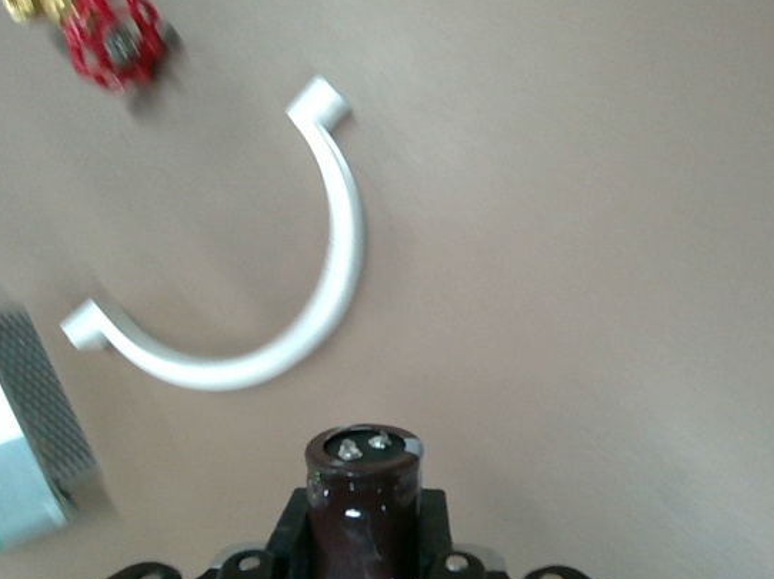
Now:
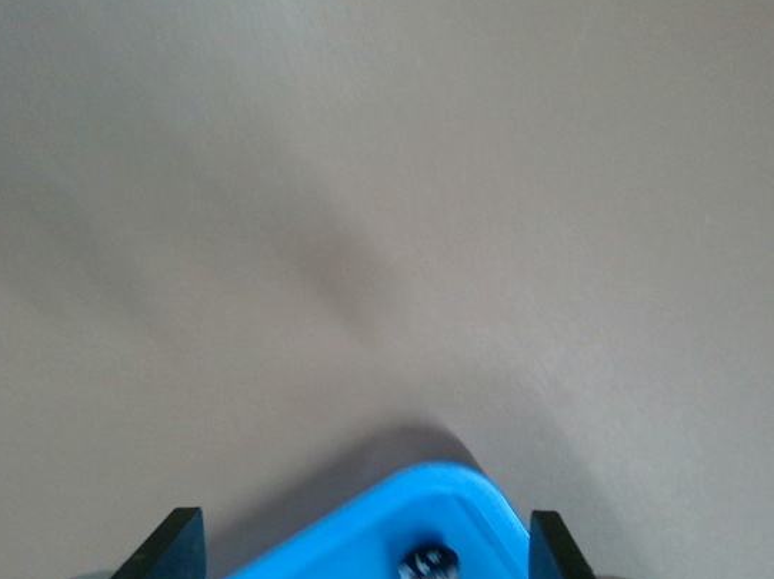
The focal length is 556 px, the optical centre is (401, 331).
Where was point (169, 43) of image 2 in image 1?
[532, 535]
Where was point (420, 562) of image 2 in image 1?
out of view
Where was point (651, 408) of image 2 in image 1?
out of view
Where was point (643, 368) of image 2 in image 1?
out of view
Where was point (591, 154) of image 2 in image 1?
out of view
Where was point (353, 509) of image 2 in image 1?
out of view
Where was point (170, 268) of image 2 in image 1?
out of view
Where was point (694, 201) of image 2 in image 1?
out of view
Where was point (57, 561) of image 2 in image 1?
out of view
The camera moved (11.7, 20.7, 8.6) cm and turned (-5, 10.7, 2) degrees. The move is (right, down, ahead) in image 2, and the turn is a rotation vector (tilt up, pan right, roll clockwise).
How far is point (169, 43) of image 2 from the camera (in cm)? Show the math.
In image 1: (532, 535)
Lens distortion: small
Without the rotation = (532, 535) rotated by (5, -10.7, -2) degrees = (430, 474)
Disparity in y = 474 - 43 = 431 px
Pixels from centre = 474 - 331 = 143 px
Depth = (focal length * move down - pixels from centre * move ahead) / disparity = (556 * 20.7 - 143 * 8.6) / 431 = (11509.2 - 1229.8) / 431 = 10279.4 / 431 = 23.9 cm
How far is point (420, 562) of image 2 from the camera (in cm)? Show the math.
In image 1: out of view, so can't triangulate
Depth ≈ 27.3 cm
